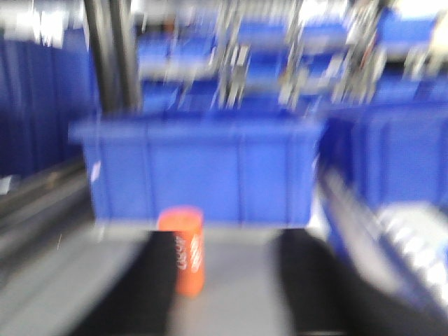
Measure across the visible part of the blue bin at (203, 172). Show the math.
True span ≈ 32.9 cm
Endpoints: (87, 172), (313, 172)
Span in pixels = 313 − 87 = 226 px
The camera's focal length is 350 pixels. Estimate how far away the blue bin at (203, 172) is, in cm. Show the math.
Depth = focal length × true span / span in pixels = 350 × 32.9 / 226 = 51.0 cm
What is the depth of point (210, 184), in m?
0.502
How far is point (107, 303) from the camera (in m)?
0.080
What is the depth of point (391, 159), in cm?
58.2
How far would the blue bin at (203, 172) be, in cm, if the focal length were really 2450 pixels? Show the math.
Depth = focal length × true span / span in pixels = 2450 × 32.9 / 226 = 356.7 cm
